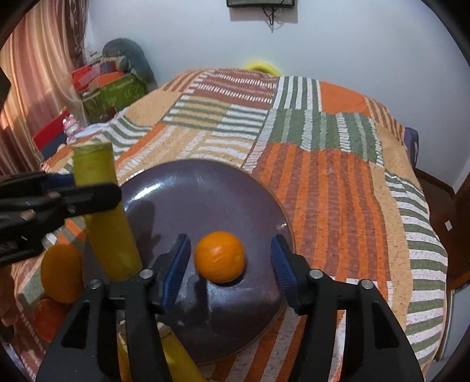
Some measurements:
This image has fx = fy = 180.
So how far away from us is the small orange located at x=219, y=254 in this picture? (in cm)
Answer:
11.9 centimetres
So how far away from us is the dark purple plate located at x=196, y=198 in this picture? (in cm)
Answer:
17.7 centimetres
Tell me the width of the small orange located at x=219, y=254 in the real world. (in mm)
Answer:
36 millimetres
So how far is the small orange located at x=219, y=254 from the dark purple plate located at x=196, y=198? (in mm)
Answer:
74 millimetres
